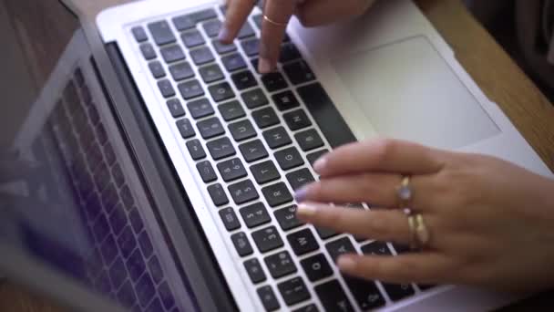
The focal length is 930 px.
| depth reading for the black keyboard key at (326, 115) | 661 millimetres. |
